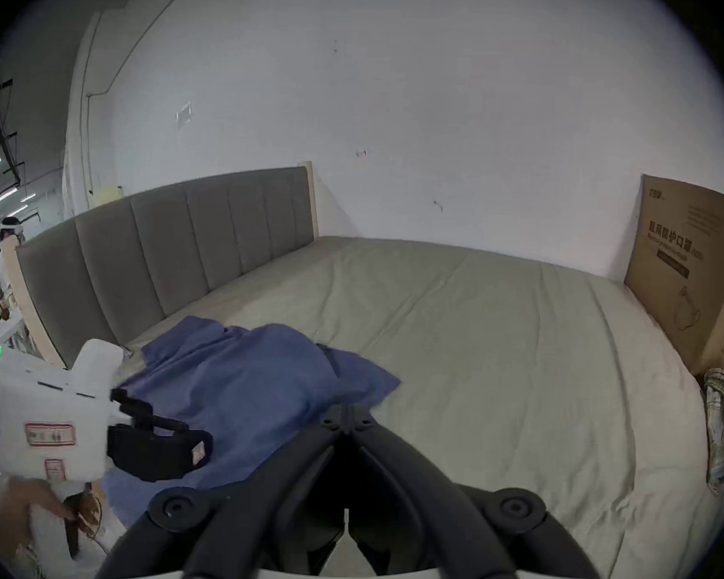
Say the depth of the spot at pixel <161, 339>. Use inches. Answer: 15.9
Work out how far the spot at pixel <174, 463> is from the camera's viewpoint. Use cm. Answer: 14.9
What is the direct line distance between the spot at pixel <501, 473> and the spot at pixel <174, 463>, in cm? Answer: 35.0
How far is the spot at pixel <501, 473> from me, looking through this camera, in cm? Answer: 19.6
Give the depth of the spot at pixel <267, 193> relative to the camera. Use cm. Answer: 83.5
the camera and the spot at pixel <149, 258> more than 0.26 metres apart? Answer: yes
